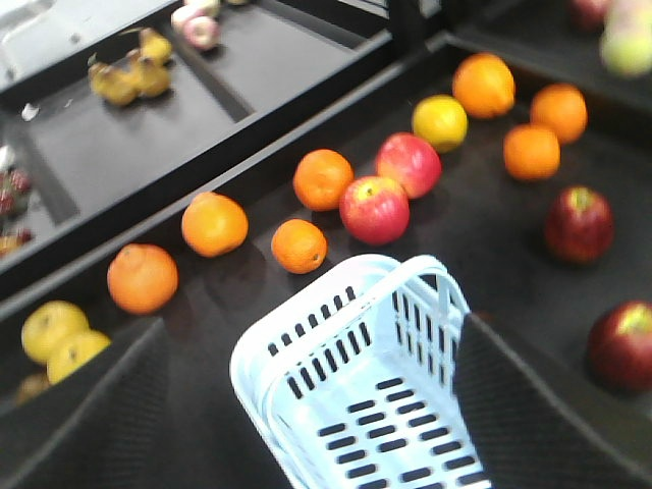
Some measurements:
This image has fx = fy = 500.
the apple @ x=374, y=204 grip opening = 9.2 cm
the basket @ x=342, y=374 depth value = 57.7 cm
depth of the apple @ x=374, y=204 = 65.2 cm
